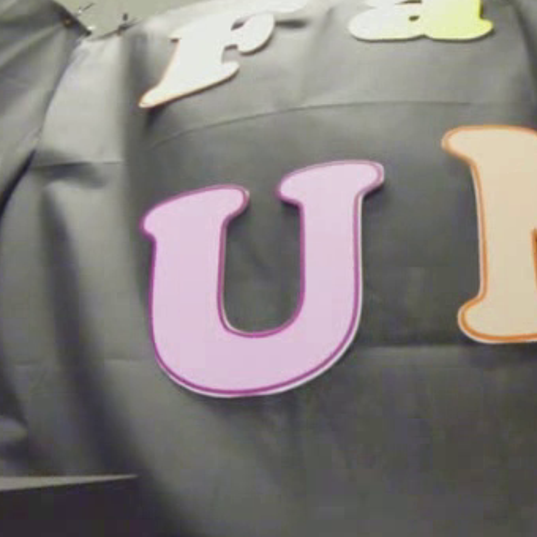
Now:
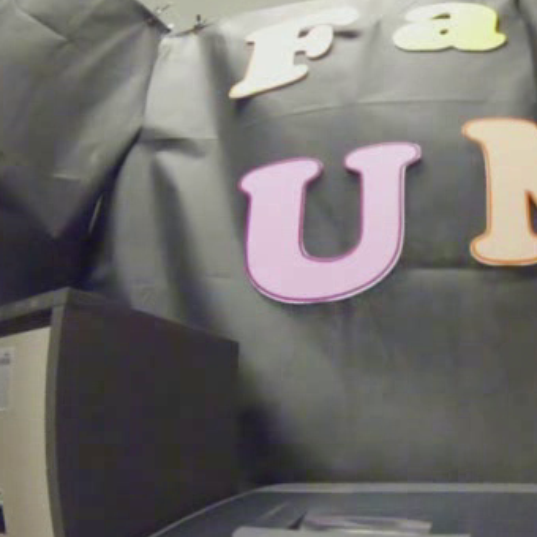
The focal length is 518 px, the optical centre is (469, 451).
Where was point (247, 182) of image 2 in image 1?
[151, 221]
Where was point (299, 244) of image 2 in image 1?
[220, 310]
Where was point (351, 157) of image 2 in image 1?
[288, 182]
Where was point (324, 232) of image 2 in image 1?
[254, 293]
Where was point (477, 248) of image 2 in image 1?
[469, 317]
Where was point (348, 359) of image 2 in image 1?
[295, 477]
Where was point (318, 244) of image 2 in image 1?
[246, 310]
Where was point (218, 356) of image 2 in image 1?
[110, 502]
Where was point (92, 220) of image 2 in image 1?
out of view
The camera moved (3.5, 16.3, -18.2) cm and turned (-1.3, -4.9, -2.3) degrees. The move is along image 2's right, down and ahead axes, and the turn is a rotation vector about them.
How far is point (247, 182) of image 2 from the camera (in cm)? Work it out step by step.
Same point in image 1: (151, 221)
Lens distortion: too large to triangulate
Estimated depth ≈ 70.0 cm
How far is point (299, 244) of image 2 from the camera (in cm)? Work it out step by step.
Same point in image 1: (220, 310)
Lens distortion: too large to triangulate
Estimated depth ≈ 70.7 cm
